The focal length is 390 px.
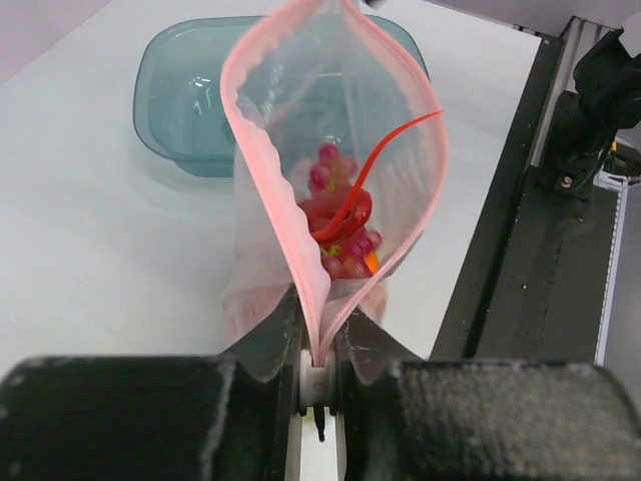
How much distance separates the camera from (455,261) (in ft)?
1.534

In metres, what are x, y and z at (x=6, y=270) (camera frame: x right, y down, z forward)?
(-0.357, 0.030, 0.435)

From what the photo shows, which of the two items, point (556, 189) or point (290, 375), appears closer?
point (290, 375)

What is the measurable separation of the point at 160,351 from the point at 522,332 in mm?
386

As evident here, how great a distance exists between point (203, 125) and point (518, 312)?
46.9cm

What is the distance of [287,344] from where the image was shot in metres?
0.088

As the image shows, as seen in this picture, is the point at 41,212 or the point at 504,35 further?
the point at 504,35

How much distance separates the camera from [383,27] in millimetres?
545

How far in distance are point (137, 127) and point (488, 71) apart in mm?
534

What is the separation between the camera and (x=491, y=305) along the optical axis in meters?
0.440

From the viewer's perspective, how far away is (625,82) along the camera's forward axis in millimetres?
424

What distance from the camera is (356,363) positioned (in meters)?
0.075

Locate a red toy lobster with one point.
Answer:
(345, 213)

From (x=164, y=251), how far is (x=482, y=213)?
396mm

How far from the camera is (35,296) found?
42.2 cm

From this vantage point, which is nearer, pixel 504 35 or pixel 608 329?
pixel 608 329

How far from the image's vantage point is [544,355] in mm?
413

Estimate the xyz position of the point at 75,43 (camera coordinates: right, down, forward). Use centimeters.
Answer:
(-39.9, -32.1, 62.2)
